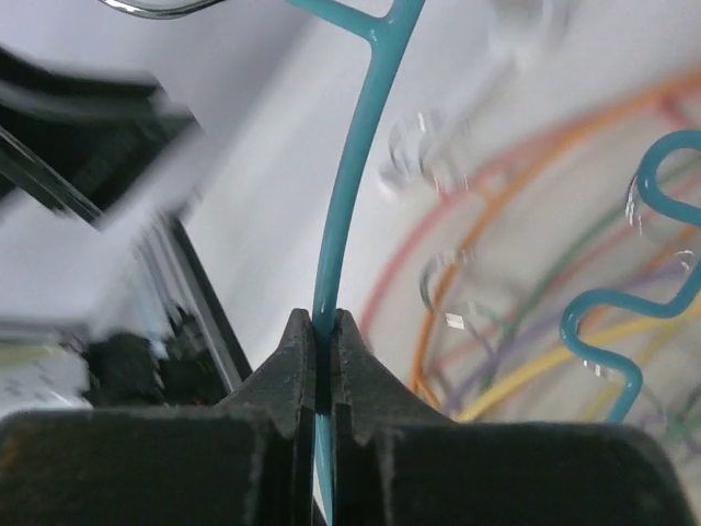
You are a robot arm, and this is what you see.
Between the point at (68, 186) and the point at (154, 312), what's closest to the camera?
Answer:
the point at (68, 186)
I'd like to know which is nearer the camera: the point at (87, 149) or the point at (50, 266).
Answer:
the point at (87, 149)
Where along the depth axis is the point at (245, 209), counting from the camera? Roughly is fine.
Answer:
approximately 62 centimeters
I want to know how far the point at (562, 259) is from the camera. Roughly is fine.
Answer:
approximately 36 centimeters
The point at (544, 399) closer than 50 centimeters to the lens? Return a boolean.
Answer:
true
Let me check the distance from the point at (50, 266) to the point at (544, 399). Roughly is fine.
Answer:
approximately 75 centimeters
